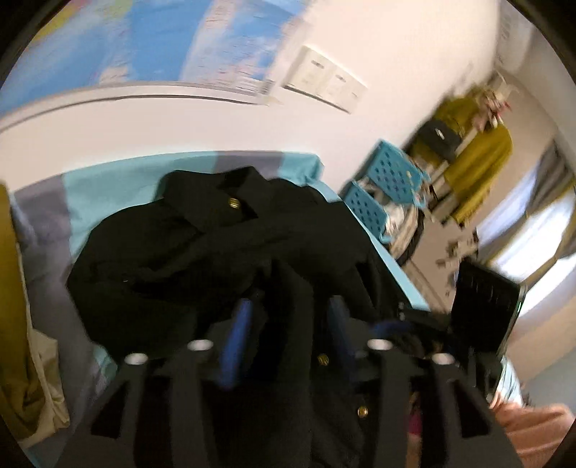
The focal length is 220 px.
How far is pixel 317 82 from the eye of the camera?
35.5cm

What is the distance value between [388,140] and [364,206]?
316 millimetres

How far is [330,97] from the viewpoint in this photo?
415 millimetres

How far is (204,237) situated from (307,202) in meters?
0.208

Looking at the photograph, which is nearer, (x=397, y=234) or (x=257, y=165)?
(x=257, y=165)

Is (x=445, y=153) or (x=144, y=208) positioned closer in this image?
(x=144, y=208)

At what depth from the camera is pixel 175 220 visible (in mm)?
265

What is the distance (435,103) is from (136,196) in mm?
1245

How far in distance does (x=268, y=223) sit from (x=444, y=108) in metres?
1.164

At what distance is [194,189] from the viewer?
0.283 metres

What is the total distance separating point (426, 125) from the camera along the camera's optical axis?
2.734ft

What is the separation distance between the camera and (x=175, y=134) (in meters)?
0.275

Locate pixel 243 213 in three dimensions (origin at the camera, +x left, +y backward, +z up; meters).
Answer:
(0.065, -0.321, 0.049)

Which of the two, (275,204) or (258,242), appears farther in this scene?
(275,204)

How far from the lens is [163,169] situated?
0.944 feet

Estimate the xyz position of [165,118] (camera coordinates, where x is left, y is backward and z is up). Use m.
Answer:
(0.172, -0.241, 0.180)

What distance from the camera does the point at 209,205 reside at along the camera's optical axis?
288mm

